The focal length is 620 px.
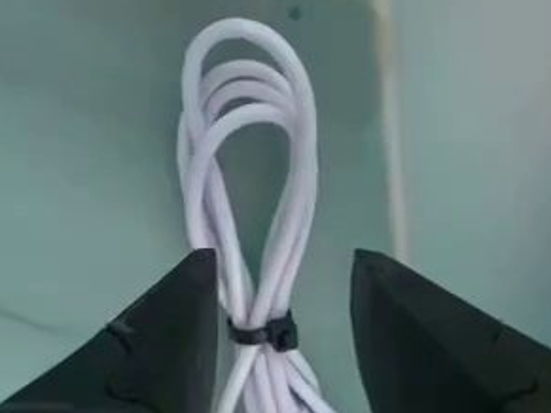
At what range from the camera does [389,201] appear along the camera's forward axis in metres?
0.145

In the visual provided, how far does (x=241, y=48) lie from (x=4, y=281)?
7.4 centimetres

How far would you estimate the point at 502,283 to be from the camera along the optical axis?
6.21 inches

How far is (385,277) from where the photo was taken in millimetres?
94

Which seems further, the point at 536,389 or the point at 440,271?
the point at 440,271

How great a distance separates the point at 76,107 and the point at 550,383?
0.325 feet

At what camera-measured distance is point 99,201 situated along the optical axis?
0.134 meters

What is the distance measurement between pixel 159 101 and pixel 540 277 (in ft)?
0.337

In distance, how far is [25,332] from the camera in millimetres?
143

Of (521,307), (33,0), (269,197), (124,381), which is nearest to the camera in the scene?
(124,381)

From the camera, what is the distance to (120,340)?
0.071 meters

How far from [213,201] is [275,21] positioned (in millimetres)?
40

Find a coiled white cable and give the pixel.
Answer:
(250, 264)

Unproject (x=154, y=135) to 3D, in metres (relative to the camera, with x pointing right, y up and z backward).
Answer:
(-0.026, 0.015, -0.130)

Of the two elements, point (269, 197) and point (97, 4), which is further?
point (269, 197)

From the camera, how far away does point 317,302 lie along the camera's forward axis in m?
0.152

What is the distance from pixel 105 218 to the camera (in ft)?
0.444

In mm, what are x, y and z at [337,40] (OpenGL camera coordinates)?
(13, 35, -128)
